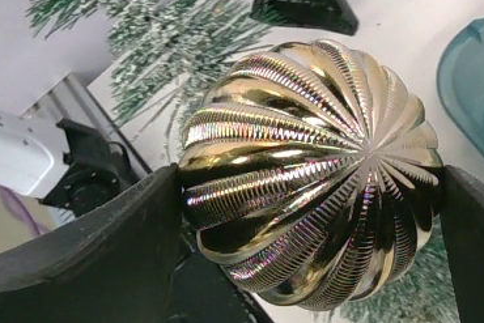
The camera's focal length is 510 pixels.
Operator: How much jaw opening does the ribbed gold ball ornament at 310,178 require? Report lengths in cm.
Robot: 7.0cm.
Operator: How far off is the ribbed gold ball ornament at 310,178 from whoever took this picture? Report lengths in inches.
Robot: 4.8in.
